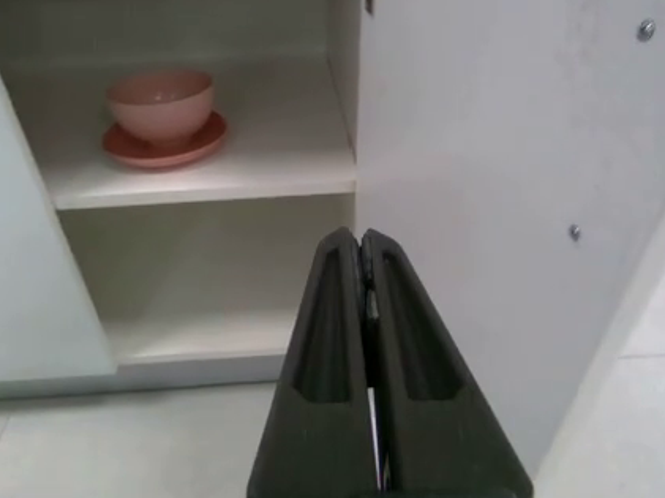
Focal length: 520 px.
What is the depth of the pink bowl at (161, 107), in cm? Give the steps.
True size ≈ 12.4 cm
Edges: (109, 107), (210, 107)
Size in the image = 210 - 109 = 101 px
Depth = focal length × true size / size in the image = 520 × 12.4 / 101 = 63.8 cm
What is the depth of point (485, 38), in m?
0.300
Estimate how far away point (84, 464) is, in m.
0.781
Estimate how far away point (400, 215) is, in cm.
49.1
